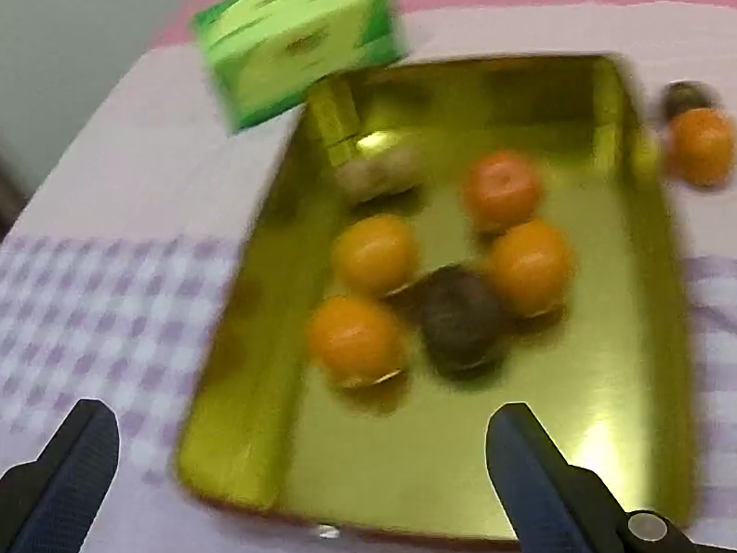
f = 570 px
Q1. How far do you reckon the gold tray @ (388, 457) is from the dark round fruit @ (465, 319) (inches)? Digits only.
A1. 2.5

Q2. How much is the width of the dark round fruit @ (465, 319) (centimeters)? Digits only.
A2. 3.5

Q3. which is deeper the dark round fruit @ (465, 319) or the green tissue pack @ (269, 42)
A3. green tissue pack

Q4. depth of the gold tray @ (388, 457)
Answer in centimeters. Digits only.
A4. 21.7

